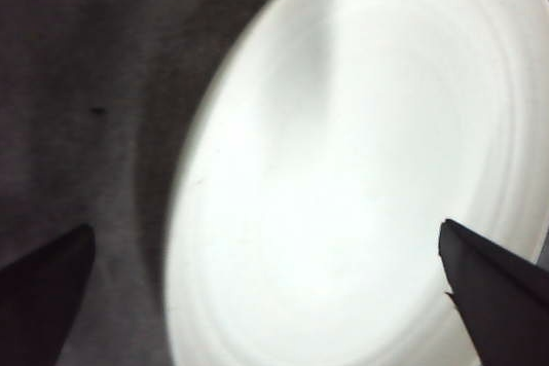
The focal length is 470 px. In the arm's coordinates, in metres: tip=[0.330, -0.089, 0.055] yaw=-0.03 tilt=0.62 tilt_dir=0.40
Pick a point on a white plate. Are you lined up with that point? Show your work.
White plate: pixel (363, 162)
Going straight down, the gripper lands at: (223, 208)
Offset right in the image ≈ 0.064 m
Offset up in the image ≈ 0.007 m
Image right, in the arm's axes = (cos(yaw), sin(yaw)) = (cos(-0.03), sin(-0.03)) = (1.000, -0.030)
Image up, in the arm's axes = (-sin(yaw), cos(yaw)) = (0.030, 1.000)
Move = offset right × image right + offset up × image up = 0.064 × (1.000, -0.030) + 0.007 × (0.030, 1.000) = (0.064, 0.005) m
Goal = tip + move = (0.330, -0.089) + (0.064, 0.005) = (0.394, -0.084) m
Distance to move = √(0.064² + 0.005²) = 0.064 m
Lined up (within 0.02 m)? 0.064 ≥ 0.02, so no
